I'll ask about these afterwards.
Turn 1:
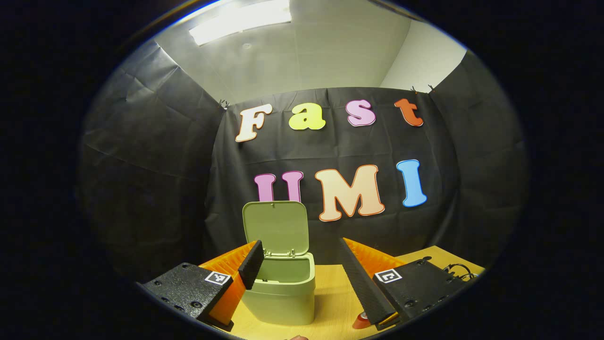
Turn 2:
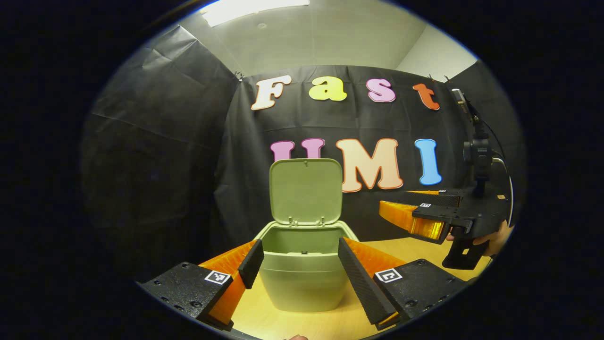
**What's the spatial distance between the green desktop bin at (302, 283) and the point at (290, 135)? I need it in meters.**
The direct distance between the green desktop bin at (302, 283) and the point at (290, 135) works out to 0.744 metres.

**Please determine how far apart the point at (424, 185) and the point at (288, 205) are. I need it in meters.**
A string stretched from the point at (424, 185) to the point at (288, 205) would measure 0.751 metres.

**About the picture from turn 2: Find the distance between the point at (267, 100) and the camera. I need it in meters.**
Measured from the camera, the point at (267, 100) is 0.835 metres away.

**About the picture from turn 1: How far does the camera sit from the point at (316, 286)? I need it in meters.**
From the lens, the point at (316, 286) is about 0.462 metres away.

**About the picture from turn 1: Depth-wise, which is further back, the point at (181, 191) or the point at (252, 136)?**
Comparing the point at (252, 136) and the point at (181, 191), the more distant object is the point at (252, 136).

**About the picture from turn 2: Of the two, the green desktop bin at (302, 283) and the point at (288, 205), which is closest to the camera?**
When the green desktop bin at (302, 283) and the point at (288, 205) are compared by distance to the camera, the closer is the green desktop bin at (302, 283).

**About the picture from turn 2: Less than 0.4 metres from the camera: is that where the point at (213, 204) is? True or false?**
false

